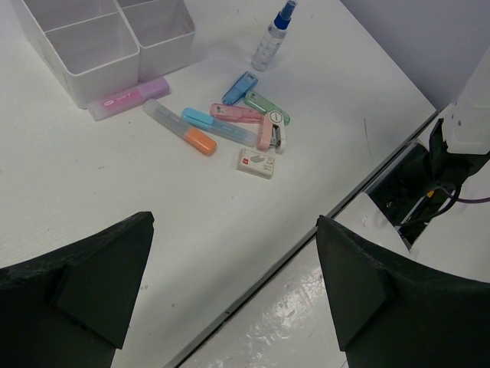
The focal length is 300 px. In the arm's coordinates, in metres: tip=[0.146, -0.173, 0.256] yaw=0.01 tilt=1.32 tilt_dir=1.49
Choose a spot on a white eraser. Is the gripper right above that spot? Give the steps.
White eraser: at (253, 162)
Where the gripper would land: (170, 279)
Gap right in the image ≈ 0.099 m
Gap up in the image ≈ 0.169 m
Image right, in the arm's axes = (cos(yaw), sin(yaw)) = (cos(0.01), sin(0.01)) = (1.000, 0.010)
Image up, in the arm's axes = (-sin(yaw), cos(yaw)) = (-0.010, 1.000)
Move = gap right × image right + gap up × image up = 0.099 × (1.000, 0.010) + 0.169 × (-0.010, 1.000) = (0.097, 0.170) m
New position = tip + move = (0.146, -0.173) + (0.097, 0.170) = (0.243, -0.003) m
Length of the move = √(0.097² + 0.170²) = 0.196 m
Lined up (within 0.02 m)? 0.196 ≥ 0.02, so no
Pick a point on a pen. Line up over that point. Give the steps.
Pen: at (201, 120)
Where the gripper would land: (170, 279)
Gap right in the image ≈ 0.017 m
Gap up in the image ≈ 0.223 m
Image right, in the arm's axes = (cos(yaw), sin(yaw)) = (cos(0.01), sin(0.01)) = (1.000, 0.010)
Image up, in the arm's axes = (-sin(yaw), cos(yaw)) = (-0.010, 1.000)
Move = gap right × image right + gap up × image up = 0.017 × (1.000, 0.010) + 0.223 × (-0.010, 1.000) = (0.015, 0.223) m
New position = tip + move = (0.146, -0.173) + (0.015, 0.223) = (0.161, 0.050) m
Length of the move = √(0.015² + 0.223²) = 0.224 m
Lined up to begin with (within 0.02 m)? 0.224 ≥ 0.02, so no
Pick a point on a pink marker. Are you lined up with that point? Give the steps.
Pink marker: at (123, 101)
Where the gripper would land: (170, 279)
Gap right in the image ≈ -0.092 m
Gap up in the image ≈ 0.228 m
Image right, in the arm's axes = (cos(yaw), sin(yaw)) = (cos(0.01), sin(0.01)) = (1.000, 0.010)
Image up, in the arm's axes = (-sin(yaw), cos(yaw)) = (-0.010, 1.000)
Move = gap right × image right + gap up × image up = -0.092 × (1.000, 0.010) + 0.228 × (-0.010, 1.000) = (-0.094, 0.227) m
New position = tip + move = (0.146, -0.173) + (-0.094, 0.227) = (0.052, 0.054) m
Length of the move = √((-0.094)² + 0.227²) = 0.246 m
Lined up (within 0.02 m)? 0.246 ≥ 0.02, so no
